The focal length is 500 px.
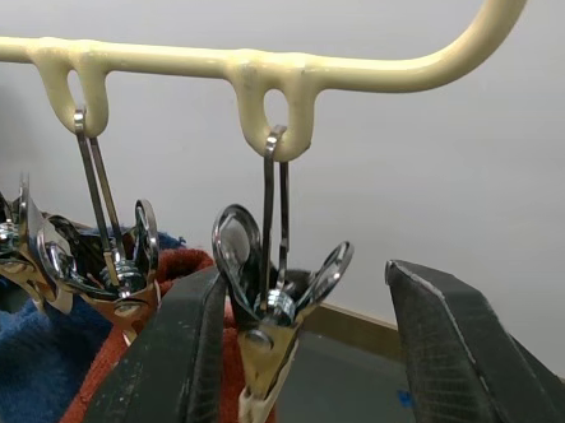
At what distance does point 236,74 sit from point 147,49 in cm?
3.2

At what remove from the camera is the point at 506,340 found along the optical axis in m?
0.071

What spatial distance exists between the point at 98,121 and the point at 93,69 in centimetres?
1.7

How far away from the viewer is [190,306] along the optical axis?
8.1 cm

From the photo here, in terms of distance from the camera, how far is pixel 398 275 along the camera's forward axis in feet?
0.337

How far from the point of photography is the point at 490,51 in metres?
0.112

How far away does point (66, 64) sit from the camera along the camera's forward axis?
151 mm

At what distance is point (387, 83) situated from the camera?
0.126 meters

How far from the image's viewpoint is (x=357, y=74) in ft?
0.414

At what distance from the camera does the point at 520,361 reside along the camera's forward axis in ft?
0.224

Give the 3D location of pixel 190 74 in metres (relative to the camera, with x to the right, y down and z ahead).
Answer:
(-0.025, -0.038, 0.138)

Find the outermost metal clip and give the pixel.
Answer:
(272,325)

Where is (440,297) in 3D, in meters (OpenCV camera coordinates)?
(0.026, 0.014, 0.081)

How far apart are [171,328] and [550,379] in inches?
2.12
